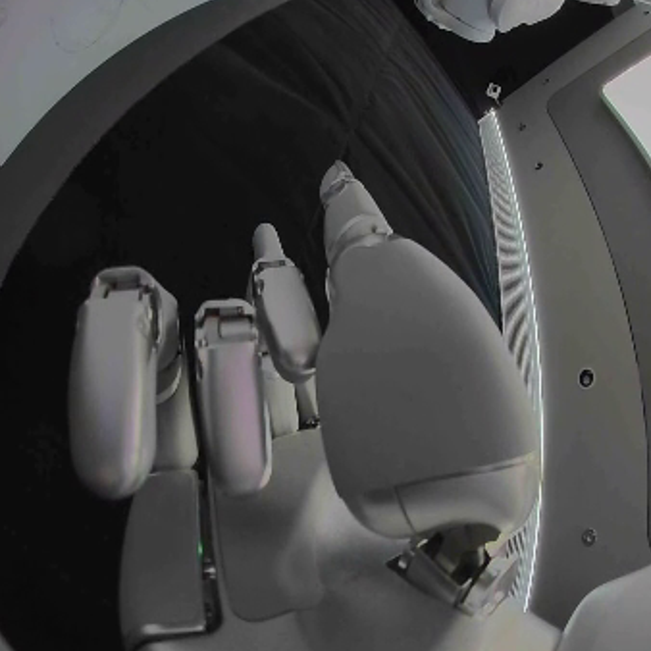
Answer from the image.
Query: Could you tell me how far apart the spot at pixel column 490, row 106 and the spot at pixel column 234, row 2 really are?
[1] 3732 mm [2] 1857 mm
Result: 1
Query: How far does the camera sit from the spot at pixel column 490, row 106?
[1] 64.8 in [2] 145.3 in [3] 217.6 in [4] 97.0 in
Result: 4
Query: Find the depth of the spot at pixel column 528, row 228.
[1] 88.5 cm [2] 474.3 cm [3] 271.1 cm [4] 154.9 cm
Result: 4
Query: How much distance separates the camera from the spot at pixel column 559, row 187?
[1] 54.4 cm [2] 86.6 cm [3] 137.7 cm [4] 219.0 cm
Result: 3
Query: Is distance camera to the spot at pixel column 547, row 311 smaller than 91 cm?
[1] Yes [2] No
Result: 2
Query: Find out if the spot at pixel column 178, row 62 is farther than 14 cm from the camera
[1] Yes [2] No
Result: 1
